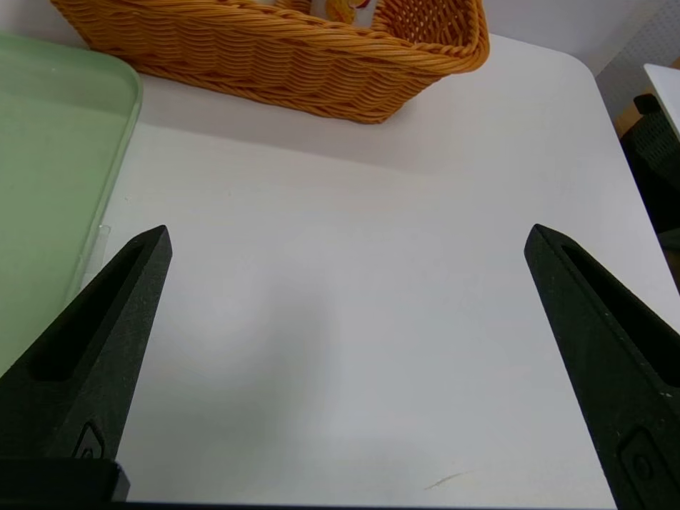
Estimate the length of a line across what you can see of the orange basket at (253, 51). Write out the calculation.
True span ~ 23.6 cm
Edge pixels: (127, 61), (483, 61)
Span in pixels = 483 - 127 = 356 px
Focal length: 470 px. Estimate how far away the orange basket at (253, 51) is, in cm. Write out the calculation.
Distance from the camera = focal length * true span / span in pixels = 470 * 23.6 / 356 = 31.2 cm
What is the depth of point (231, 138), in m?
0.32
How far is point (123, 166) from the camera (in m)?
0.29
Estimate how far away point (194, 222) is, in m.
0.28
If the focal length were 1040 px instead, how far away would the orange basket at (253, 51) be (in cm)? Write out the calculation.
Distance from the camera = focal length * true span / span in pixels = 1040 * 23.6 / 356 = 68.9 cm
